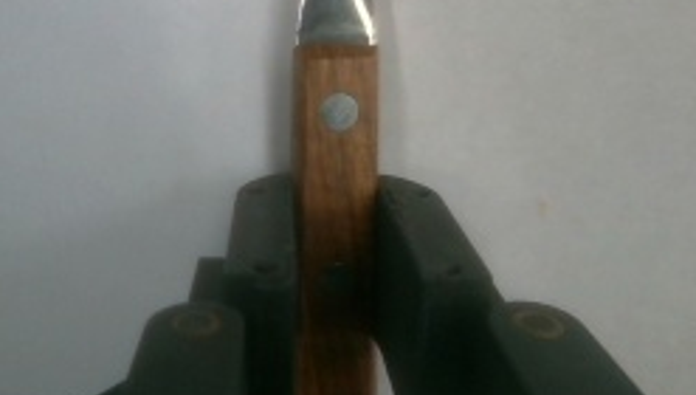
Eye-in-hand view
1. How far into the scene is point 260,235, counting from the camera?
0.079 m
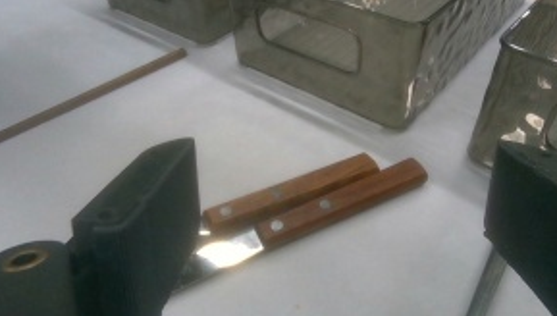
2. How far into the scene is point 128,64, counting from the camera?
0.343 m
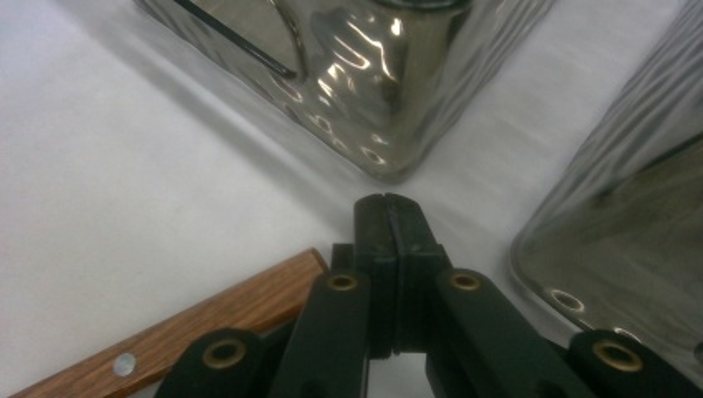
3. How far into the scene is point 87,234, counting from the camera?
0.125 m
